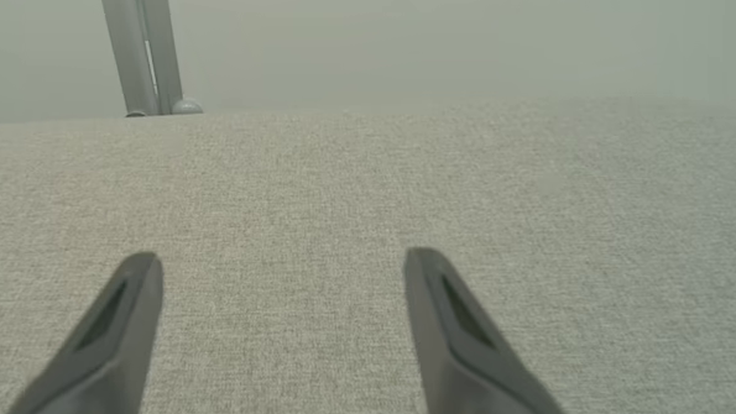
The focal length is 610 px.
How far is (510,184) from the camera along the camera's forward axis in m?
0.34

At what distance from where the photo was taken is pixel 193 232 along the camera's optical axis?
28.6 cm

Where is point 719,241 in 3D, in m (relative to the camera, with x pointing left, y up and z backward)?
(-0.159, -0.016, -0.309)

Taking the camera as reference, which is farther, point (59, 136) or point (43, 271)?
point (59, 136)

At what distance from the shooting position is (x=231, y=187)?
0.32 metres

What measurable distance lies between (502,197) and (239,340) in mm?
163

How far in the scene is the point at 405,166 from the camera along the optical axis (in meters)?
0.35

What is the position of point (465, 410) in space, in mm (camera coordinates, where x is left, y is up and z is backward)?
(-13, -28, -85)

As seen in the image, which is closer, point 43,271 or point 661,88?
point 43,271

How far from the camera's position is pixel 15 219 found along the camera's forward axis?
0.948 ft

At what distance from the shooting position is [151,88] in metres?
0.72

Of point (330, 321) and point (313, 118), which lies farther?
point (313, 118)

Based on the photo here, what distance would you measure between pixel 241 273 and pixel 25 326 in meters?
0.09

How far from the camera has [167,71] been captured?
0.71m

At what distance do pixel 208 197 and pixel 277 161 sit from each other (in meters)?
0.05

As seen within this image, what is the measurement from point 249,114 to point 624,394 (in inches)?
11.56

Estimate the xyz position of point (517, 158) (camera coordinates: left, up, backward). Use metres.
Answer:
(-0.083, 0.027, -0.367)

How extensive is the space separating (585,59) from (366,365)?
2.054 ft

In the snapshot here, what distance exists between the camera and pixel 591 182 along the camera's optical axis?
347 millimetres

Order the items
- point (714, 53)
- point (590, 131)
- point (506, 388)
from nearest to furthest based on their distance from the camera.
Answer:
point (506, 388) → point (590, 131) → point (714, 53)

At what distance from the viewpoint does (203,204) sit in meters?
0.31

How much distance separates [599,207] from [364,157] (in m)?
0.12

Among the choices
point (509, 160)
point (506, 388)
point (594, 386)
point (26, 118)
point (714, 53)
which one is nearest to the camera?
point (506, 388)
